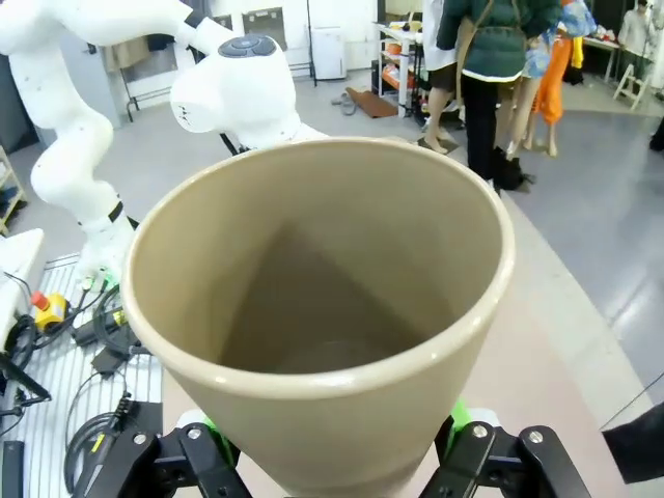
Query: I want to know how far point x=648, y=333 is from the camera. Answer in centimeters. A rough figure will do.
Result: 141
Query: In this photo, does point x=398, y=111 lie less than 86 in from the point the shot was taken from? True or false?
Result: false
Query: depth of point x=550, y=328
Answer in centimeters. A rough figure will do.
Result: 151
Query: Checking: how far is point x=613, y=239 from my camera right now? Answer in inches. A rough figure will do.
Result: 73
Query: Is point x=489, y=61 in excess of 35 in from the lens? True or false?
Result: true
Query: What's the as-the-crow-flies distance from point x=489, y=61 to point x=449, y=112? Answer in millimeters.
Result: 1363
